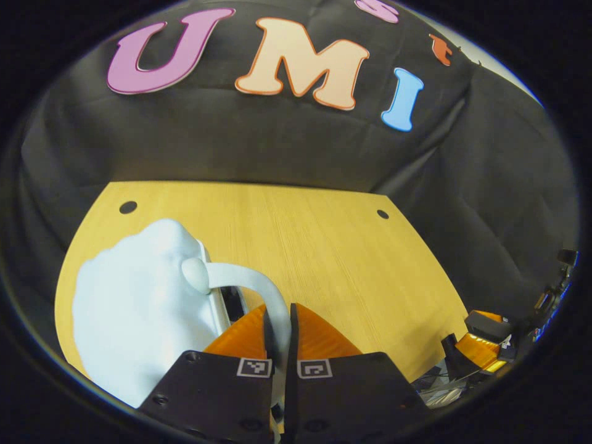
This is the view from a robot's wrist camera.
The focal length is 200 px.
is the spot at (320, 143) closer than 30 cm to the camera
no
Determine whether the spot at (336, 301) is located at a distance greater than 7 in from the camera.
yes
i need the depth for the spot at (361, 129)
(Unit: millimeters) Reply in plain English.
The spot at (361, 129) is at a depth of 553 mm.
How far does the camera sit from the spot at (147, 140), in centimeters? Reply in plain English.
From where the picture was taken, the spot at (147, 140) is about 38.6 cm away.
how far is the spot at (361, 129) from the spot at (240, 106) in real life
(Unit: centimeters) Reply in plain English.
The distance from the spot at (240, 106) to the spot at (361, 129) is 37.9 cm.
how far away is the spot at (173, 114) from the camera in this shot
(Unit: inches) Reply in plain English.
The camera is separated from the spot at (173, 114) by 14.1 in.
